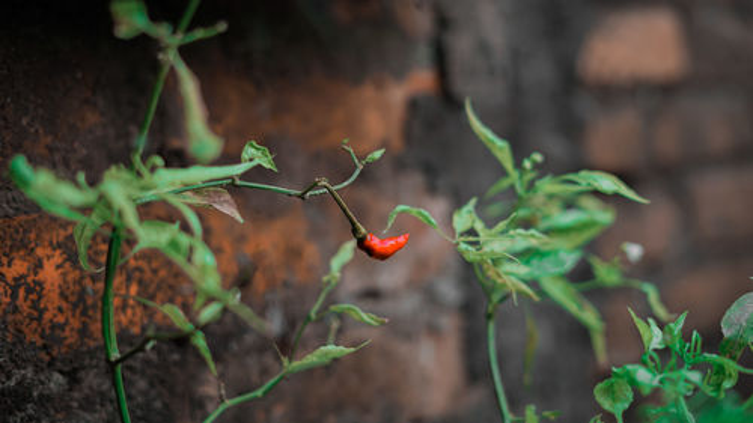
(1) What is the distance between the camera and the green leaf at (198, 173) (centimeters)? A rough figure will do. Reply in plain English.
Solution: The estimated depth of the green leaf at (198, 173) from the camera is 50 centimeters.
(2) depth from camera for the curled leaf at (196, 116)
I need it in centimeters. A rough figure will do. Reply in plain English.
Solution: The range from the camera to the curled leaf at (196, 116) is 46 centimeters.
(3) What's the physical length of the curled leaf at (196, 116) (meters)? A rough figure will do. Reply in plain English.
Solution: The estimated length of the curled leaf at (196, 116) is 0.06 meters.
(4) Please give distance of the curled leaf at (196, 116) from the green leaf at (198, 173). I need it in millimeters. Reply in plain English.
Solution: The curled leaf at (196, 116) and the green leaf at (198, 173) sit about 44 millimeters from each other.
